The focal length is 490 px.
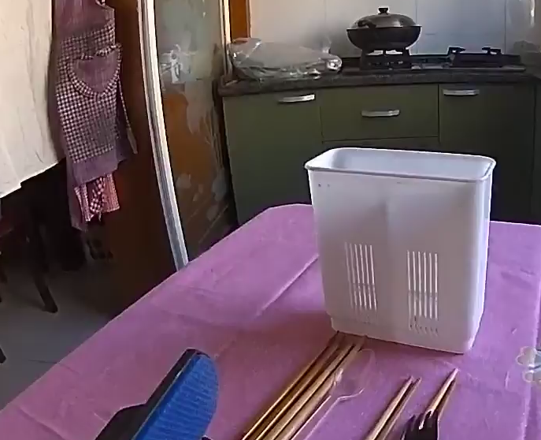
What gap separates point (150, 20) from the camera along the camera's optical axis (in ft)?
4.348

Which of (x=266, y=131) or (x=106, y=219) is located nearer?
(x=106, y=219)

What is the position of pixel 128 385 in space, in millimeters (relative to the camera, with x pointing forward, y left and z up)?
(407, 134, -144)

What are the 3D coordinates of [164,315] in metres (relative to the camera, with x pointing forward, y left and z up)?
(0.511, 0.118, -0.099)

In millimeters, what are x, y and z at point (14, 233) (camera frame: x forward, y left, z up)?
(1906, 1134, -55)

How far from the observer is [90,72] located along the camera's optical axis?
136.1 centimetres

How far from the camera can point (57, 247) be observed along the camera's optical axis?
7.967 feet

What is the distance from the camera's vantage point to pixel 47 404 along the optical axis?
15.40 inches

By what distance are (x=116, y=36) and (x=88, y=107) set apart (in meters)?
0.227

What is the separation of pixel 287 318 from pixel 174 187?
116.6 centimetres

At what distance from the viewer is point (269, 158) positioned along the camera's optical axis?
6.608ft

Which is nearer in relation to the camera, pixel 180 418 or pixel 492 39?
pixel 180 418

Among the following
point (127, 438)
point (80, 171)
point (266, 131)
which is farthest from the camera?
point (266, 131)

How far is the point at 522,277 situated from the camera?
0.463 meters

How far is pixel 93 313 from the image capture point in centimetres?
196.7

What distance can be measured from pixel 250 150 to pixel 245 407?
5.614 feet

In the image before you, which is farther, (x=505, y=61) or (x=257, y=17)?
(x=257, y=17)

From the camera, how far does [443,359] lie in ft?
1.219

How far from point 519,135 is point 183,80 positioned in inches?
52.12

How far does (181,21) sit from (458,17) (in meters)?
1.357

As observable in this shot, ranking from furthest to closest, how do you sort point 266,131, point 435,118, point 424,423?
point 266,131, point 435,118, point 424,423

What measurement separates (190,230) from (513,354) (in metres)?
1.435

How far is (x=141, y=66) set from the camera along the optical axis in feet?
4.525
